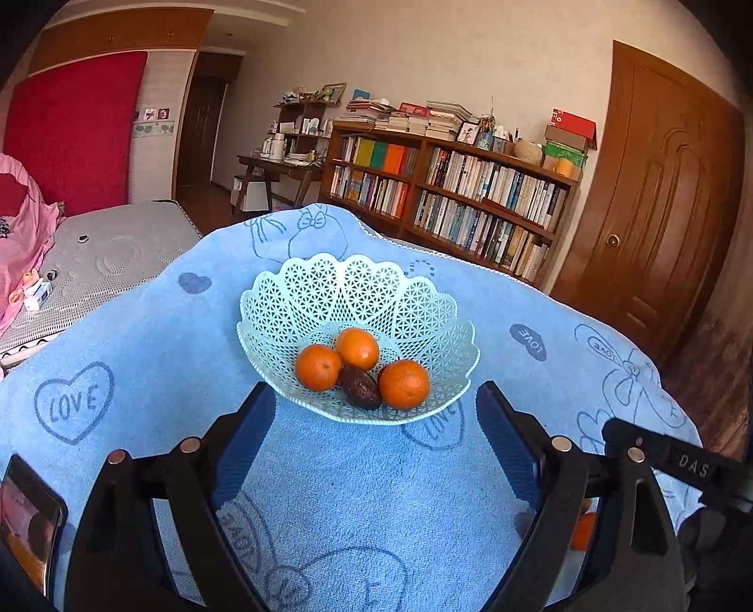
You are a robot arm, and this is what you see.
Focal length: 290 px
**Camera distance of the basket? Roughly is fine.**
291 millimetres

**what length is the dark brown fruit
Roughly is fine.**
42 millimetres

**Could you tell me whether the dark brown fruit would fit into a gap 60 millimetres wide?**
yes

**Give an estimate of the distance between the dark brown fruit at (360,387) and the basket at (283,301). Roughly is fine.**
130 millimetres

